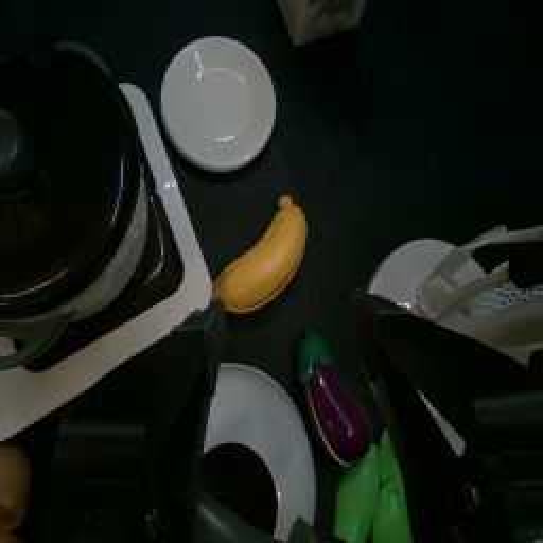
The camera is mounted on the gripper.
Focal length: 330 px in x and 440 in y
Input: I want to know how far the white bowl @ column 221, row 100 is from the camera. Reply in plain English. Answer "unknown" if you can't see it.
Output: The distance between the camera and the white bowl @ column 221, row 100 comes out to 30.1 cm.
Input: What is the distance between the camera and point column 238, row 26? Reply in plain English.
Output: The distance between the lens and point column 238, row 26 is 33.0 cm.
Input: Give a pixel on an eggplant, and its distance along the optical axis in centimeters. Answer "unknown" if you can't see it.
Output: column 340, row 406, 23.4 cm
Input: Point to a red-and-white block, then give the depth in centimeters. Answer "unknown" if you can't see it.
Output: unknown
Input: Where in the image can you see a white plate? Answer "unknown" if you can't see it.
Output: column 253, row 427
